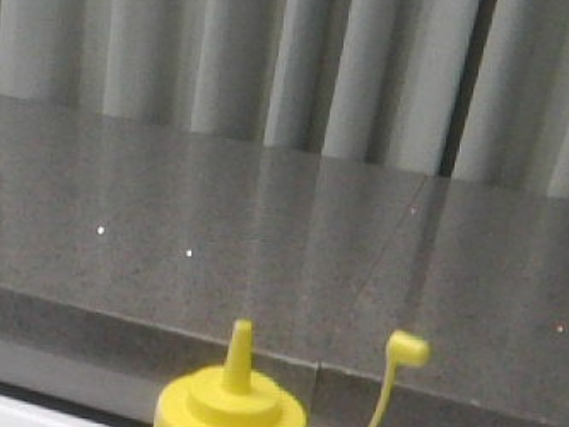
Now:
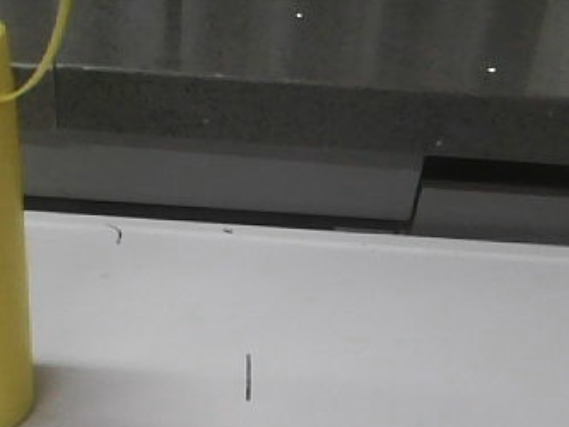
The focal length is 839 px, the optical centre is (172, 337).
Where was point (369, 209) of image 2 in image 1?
out of view
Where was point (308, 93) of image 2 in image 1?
out of view
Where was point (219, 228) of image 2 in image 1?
out of view
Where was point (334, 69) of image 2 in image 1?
out of view
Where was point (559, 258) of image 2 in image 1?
out of view
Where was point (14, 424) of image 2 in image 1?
out of view
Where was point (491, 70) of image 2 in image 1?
out of view
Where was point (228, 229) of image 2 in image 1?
out of view
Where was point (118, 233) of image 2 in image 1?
out of view
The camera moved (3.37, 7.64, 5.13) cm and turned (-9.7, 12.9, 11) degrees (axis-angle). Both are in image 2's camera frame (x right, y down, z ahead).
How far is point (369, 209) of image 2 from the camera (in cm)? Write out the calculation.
In image 1: out of view, so can't triangulate
Estimated depth ≈ 53.2 cm
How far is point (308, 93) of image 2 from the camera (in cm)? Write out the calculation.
In image 1: out of view, so can't triangulate
Estimated depth ≈ 48.4 cm
